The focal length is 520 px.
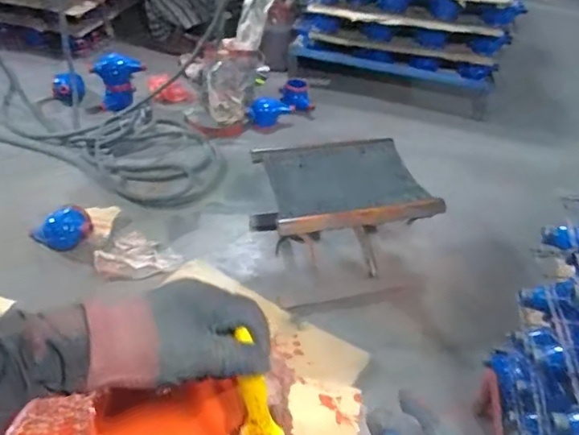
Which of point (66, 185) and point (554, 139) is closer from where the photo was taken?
point (66, 185)

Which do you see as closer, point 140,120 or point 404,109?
point 140,120

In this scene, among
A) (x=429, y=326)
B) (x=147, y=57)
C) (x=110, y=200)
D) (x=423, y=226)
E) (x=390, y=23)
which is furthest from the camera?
(x=147, y=57)

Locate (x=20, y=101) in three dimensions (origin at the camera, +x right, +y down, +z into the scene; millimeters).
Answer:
(-820, -354, 1586)

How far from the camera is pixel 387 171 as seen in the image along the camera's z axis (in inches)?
42.92

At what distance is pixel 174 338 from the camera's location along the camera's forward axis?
350 mm

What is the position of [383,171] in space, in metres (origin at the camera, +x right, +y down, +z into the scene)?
(0.196, -0.097, 1.090)

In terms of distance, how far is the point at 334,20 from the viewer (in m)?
1.691

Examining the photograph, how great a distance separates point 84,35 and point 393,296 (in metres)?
1.534

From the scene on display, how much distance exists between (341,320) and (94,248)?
587 millimetres

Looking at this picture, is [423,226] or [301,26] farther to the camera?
[301,26]

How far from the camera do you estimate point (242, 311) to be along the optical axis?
37.7 centimetres

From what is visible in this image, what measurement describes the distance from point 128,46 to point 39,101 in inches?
20.87

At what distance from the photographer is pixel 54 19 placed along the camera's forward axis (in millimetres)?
1776

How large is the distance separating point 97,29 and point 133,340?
1.916 metres

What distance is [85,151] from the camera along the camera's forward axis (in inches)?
56.26

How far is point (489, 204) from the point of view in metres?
1.544

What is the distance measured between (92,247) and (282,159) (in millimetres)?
491

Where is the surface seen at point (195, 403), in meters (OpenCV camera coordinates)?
(-0.109, 0.215, 0.600)

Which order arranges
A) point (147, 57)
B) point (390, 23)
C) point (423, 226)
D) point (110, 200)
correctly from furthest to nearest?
point (147, 57), point (390, 23), point (423, 226), point (110, 200)

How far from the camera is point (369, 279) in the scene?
1.150 metres

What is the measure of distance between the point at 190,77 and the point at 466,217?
1.011 metres

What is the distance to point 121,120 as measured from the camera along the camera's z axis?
4.723 ft
